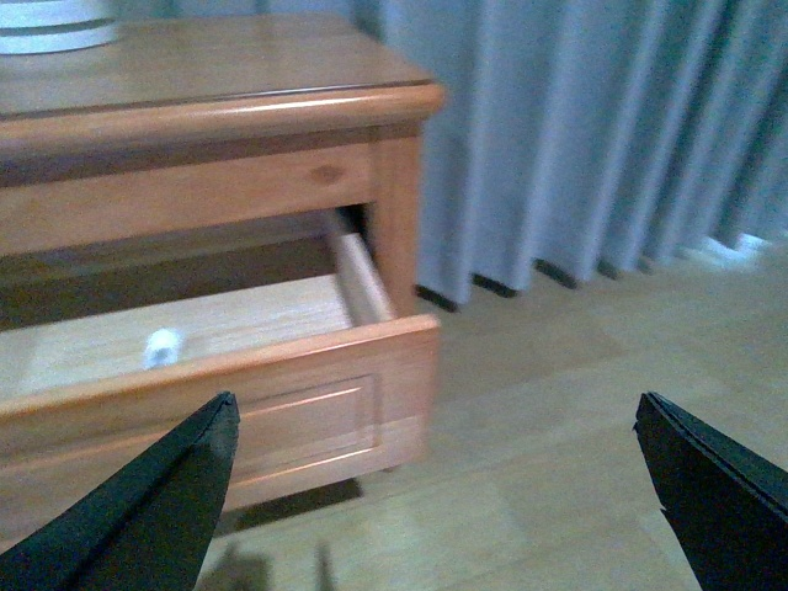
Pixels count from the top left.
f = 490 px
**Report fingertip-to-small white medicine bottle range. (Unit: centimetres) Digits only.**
38.3

